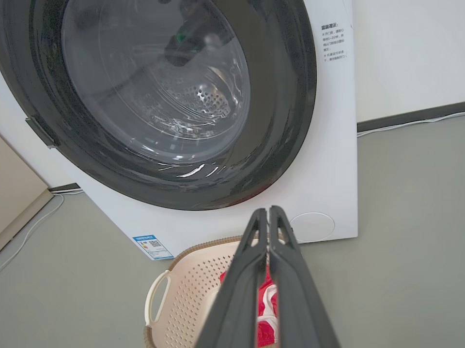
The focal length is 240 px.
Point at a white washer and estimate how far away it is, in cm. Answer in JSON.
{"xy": [113, 64], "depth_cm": 40.2}
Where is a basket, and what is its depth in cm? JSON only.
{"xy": [197, 268], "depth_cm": 58.5}
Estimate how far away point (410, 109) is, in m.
0.996
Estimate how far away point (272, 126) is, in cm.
39.2
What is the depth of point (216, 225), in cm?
61.1
